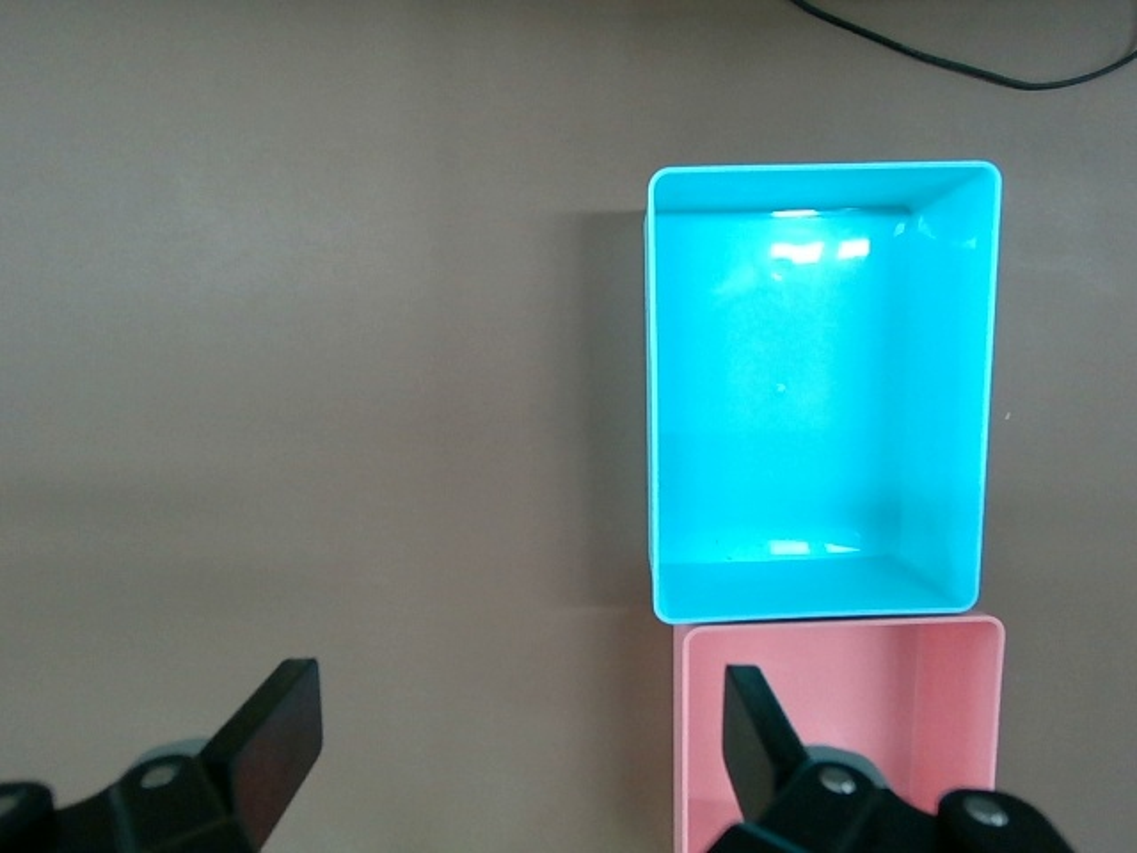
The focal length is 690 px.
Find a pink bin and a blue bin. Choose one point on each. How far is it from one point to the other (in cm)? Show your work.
Pink bin: at (898, 692), depth ≈ 61.2 cm
Blue bin: at (823, 294), depth ≈ 56.9 cm
Difference across the image ≈ 35.8 cm
Depth difference = 61.2 − 56.9 = 4.3 cm
Distance = √(difference across the image² + depth difference²) = √(35.8² + 4.3²) = 36.1 cm
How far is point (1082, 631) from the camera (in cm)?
60.9
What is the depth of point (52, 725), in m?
0.605
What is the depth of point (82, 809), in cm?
10.7
